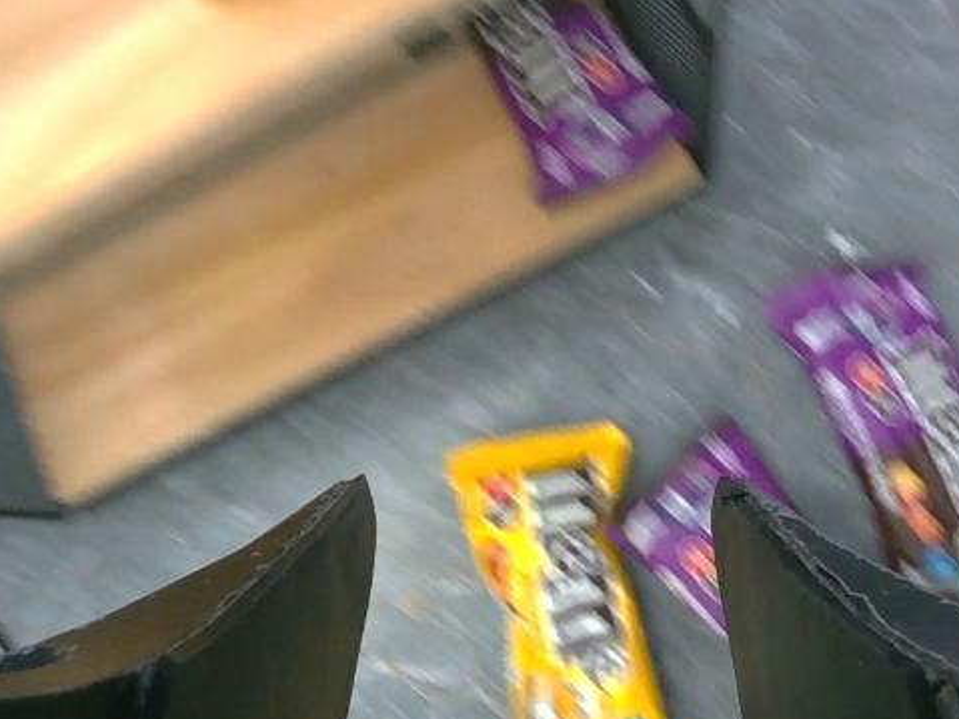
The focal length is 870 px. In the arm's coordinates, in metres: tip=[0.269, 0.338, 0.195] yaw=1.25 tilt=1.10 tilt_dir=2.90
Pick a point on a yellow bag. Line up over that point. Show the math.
Yellow bag: pixel (567, 617)
Going straight down, the gripper lands at: (619, 540)
Error right in the picture ≈ -0.017 m
Error up in the picture ≈ -0.027 m
Picture right, in the arm's axes = (cos(yaw), sin(yaw)) = (cos(1.25), sin(1.25)) = (0.315, 0.949)
Picture up, in the arm's axes = (-sin(yaw), cos(yaw)) = (-0.949, 0.315)
Move = error right * picture right + error up * picture up = -0.017 * (0.315, 0.949) + (-0.027) * (-0.949, 0.315) = (0.020, -0.025) m
New position = tip + move = (0.269, 0.338) + (0.020, -0.025) = (0.289, 0.313) m
Length of the move = sqrt(0.020^2 + (-0.025)^2) = 0.032 m
Lined up already (within 0.02 m)? 0.032 >= 0.02, so no
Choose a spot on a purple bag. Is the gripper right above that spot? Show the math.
Purple bag: pixel (687, 517)
Going straight down, the gripper lands at: (619, 540)
Error right in the picture ≈ 0.025 m
Error up in the picture ≈ 0.008 m
Picture right, in the arm's axes = (cos(yaw), sin(yaw)) = (cos(1.25), sin(1.25)) = (0.315, 0.949)
Picture up, in the arm's axes = (-sin(yaw), cos(yaw)) = (-0.949, 0.315)
Move = error right * picture right + error up * picture up = 0.025 * (0.315, 0.949) + 0.008 * (-0.949, 0.315) = (0.000, 0.026) m
New position = tip + move = (0.269, 0.338) + (0.000, 0.026) = (0.269, 0.364) m
Length of the move = sqrt(0.000^2 + 0.026^2) = 0.026 m
Lined up (within 0.02 m)? 0.026 >= 0.02, so no
